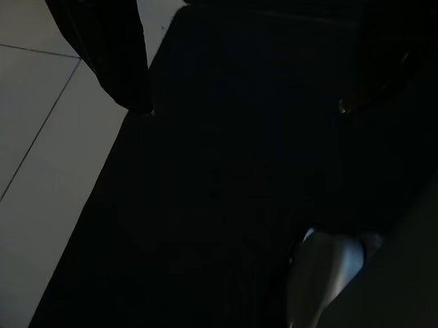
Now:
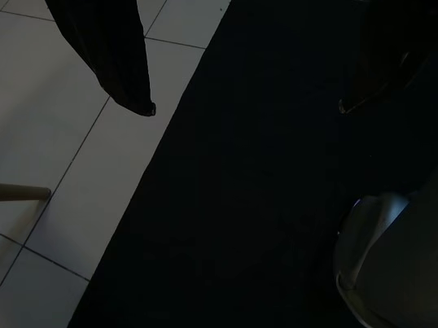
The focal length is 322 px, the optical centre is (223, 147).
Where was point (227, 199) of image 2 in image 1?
[175, 231]
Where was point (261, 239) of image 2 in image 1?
[213, 273]
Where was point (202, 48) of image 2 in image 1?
hidden
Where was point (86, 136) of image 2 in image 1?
[18, 169]
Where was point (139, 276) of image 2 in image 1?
[81, 326]
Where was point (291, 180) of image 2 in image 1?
[242, 206]
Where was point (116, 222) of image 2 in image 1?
[53, 266]
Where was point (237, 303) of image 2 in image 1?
out of view
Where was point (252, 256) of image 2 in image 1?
[205, 292]
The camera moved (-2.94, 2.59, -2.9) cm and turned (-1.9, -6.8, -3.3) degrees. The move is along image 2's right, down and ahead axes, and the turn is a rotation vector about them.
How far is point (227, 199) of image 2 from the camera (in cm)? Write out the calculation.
Same point in image 1: (175, 231)
Lens distortion: small
With the camera's turn undone = (175, 231) rotated by (1.9, 6.8, 3.3) degrees = (209, 217)
Shift in x = 209 - 227 = -18 px
Pixels from centre = 209 - 223 = -14 px
Depth = (focal length * move right - pixels from centre * move ahead) / shift = (322 * (-2.94) - (-14) * (-2.9)) / (-18) = (-946.68 - 40.6) / (-18) = -987.28 / (-18) = 54.8 cm
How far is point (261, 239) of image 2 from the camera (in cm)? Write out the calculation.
Same point in image 1: (213, 273)
Lens distortion: small
With the camera's turn undone = (213, 273) rotated by (1.9, 6.8, 3.3) degrees = (244, 261)
Shift in y = 261 - 239 = 22 px
Pixels from centre = 261 - 147 = 114 px
Depth = (focal length * move down - pixels from centre * move ahead) / shift = (322 * 2.59 - 114 * (-2.9)) / 22 = (833.98 - (-330.6)) / 22 = 1164.58 / 22 = 52.9 cm
